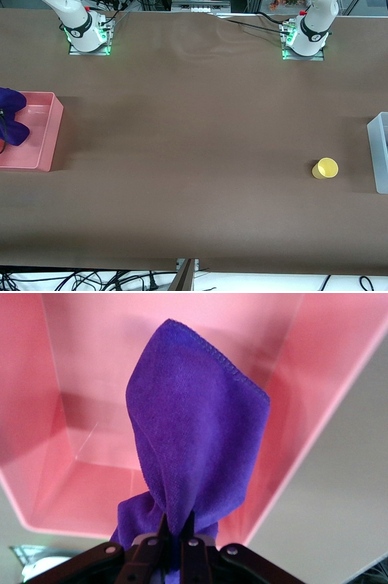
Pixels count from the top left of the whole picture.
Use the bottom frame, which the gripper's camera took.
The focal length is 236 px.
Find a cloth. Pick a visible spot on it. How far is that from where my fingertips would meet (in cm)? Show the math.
Where the fingertips would meet: at (180, 524), depth ≈ 16.4 cm
Cloth: at (194, 438), depth ≈ 14.8 cm
Forward = object depth - fingertip depth = 14.8 - 16.4 = -1.6 cm
Right of the fingertips ≈ 1.0 cm
Down from the fingertips ≈ -6.0 cm
Distance = sqrt(forward^2 + right^2 + down^2) = sqrt((-1.6)^2 + 1.0^2 + (-6.0)^2) = 6.3 cm
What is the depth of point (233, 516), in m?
0.285
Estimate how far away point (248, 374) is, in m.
0.238
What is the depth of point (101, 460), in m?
0.323
